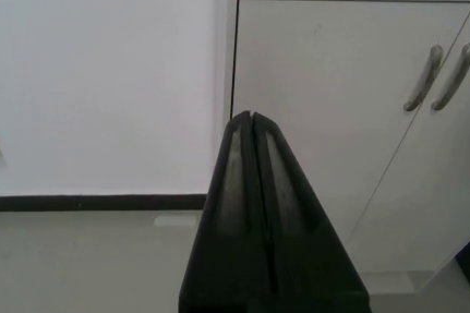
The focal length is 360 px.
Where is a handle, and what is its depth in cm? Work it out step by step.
Position in the image: (435, 52)
Endpoints: (410, 110), (441, 47)
Size in pixels = √((441 - 410)² + (110 - 47)²) = 70 px
Physical size ≈ 7.2 cm
Depth = focal length × physical size / size in pixels = 360 × 7.2 / 70 = 37.0 cm
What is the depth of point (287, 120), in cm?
39.5
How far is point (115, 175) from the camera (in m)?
0.80
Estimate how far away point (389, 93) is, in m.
0.38
